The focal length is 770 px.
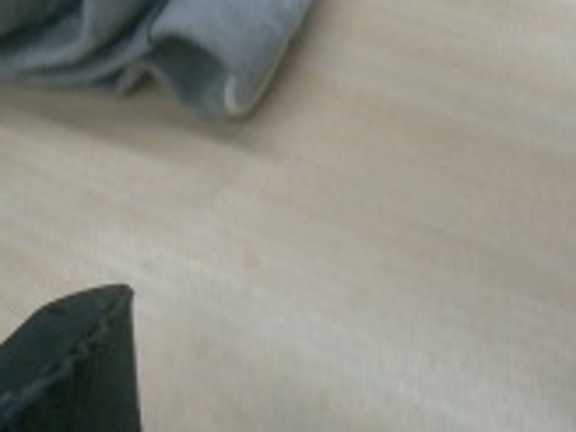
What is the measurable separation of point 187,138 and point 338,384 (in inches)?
2.35

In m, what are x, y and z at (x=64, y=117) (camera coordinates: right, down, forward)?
(-0.046, -0.020, 0.163)

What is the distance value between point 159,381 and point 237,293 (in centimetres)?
2.0

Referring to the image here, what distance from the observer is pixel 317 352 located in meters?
0.126

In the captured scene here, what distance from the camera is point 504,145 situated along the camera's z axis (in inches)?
5.50

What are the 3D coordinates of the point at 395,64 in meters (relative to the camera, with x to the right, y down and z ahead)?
(0.022, -0.030, 0.154)

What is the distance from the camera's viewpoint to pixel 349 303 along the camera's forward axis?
12.9 centimetres

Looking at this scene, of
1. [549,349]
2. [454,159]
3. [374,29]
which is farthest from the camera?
[374,29]

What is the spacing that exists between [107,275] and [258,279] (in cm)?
2.9

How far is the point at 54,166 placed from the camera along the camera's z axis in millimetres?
156

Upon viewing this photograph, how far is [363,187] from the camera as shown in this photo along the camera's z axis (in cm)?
14.0

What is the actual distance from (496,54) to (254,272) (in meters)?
0.065

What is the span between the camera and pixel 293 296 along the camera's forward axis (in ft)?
0.434

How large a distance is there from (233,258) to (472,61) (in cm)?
6.1

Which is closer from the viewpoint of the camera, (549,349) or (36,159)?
(549,349)

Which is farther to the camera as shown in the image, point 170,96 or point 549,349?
point 170,96

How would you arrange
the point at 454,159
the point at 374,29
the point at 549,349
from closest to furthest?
the point at 549,349
the point at 454,159
the point at 374,29

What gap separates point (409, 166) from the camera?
0.463 feet

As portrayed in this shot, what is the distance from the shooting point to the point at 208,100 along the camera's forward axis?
15.1 cm

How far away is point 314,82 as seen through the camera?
156 millimetres

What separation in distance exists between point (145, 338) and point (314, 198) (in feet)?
0.129

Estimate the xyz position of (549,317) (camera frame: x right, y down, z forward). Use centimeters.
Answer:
(4.3, 1.7, 12.2)

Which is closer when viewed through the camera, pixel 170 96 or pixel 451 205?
pixel 451 205
